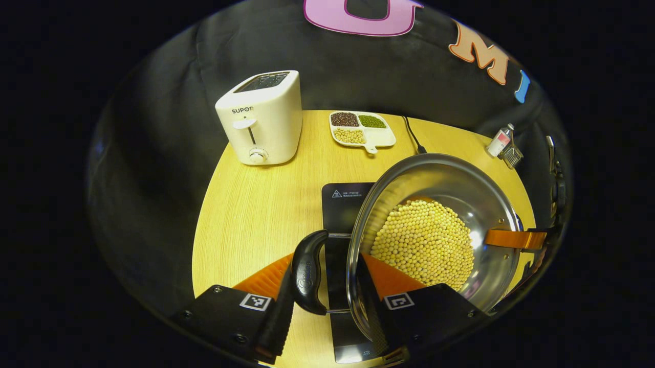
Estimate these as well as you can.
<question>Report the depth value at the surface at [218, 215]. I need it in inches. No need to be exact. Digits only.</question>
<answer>9</answer>
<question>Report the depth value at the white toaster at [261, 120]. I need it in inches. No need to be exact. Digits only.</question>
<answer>9</answer>
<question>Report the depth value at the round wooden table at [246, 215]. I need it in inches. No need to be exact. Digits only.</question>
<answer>10</answer>
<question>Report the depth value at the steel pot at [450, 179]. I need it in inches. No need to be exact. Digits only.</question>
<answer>7</answer>
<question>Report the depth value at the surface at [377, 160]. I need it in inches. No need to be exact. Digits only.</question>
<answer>13</answer>
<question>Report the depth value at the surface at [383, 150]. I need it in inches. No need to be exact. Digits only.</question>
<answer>14</answer>
